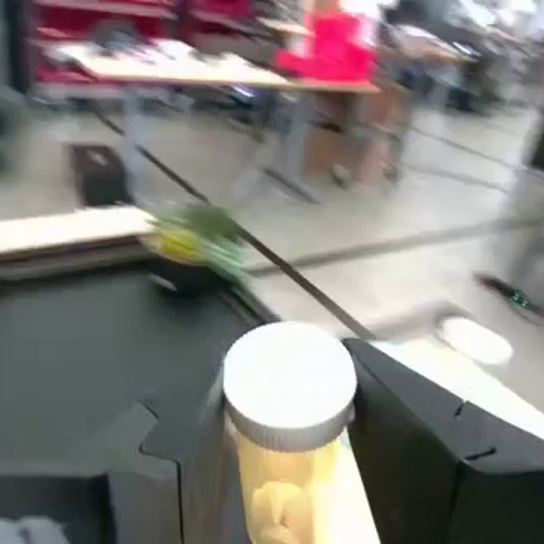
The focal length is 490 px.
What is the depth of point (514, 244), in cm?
309.7
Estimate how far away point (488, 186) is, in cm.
408.6
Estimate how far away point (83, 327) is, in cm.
56.6
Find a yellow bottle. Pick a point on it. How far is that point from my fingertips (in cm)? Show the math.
Where the fingertips would meet: at (280, 358), depth ≈ 10.9 cm
Yellow bottle: at (289, 369), depth ≈ 9.3 cm
Ahead = object depth − fingertip depth = 9.3 − 10.9 = -1.6 cm
Right of the fingertips ≈ 0.0 cm
Down from the fingertips ≈ -0.1 cm
Total distance = √(ahead² + right² + down²) = √((-1.6)² + 0.0² + (-0.1)²) = 1.6 cm
